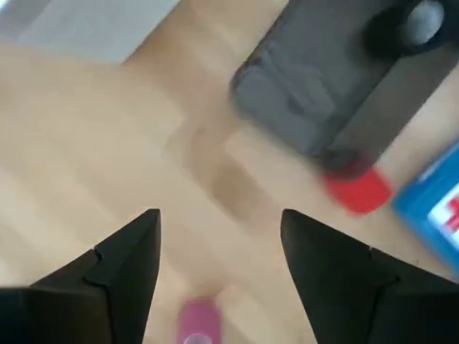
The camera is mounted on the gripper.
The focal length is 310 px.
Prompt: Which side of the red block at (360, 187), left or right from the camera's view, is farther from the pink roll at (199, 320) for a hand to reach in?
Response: Right

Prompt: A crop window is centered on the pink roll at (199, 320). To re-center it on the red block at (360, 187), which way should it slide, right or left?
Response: Right

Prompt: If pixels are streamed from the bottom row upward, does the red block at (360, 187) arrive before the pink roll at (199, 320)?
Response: No

